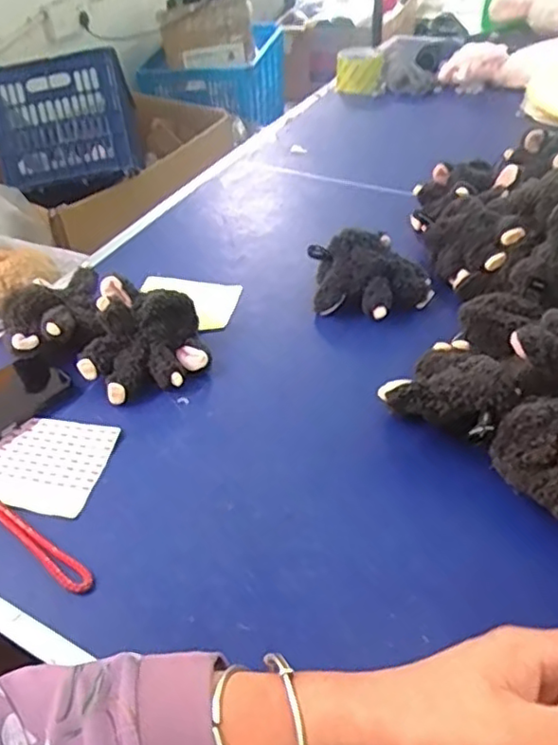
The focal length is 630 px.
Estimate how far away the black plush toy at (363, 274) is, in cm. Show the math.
Endpoints: (314, 292), (434, 292)
Real size ~ 13.2 cm
Size in the image = 434 - 314 = 120 px
Distance = focal length * real size / size in the image = 630 * 13.2 / 120 = 69.3 cm
